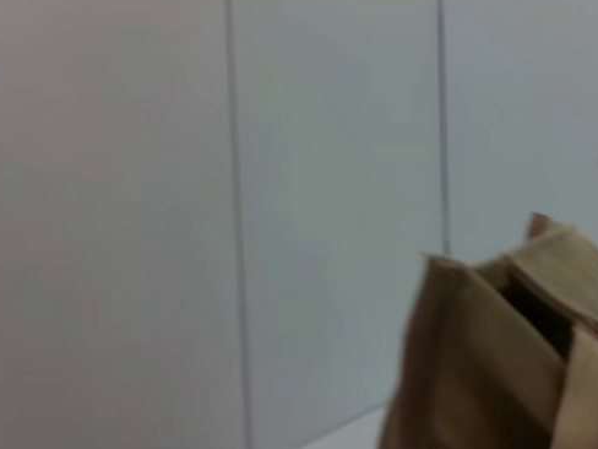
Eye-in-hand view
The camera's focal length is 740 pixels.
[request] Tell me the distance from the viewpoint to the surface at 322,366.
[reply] Around 70.8 cm.
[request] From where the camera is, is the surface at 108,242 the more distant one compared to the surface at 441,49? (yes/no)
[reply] No.
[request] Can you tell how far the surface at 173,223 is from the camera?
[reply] Around 53.9 cm.
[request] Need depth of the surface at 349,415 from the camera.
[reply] Around 75.2 cm.
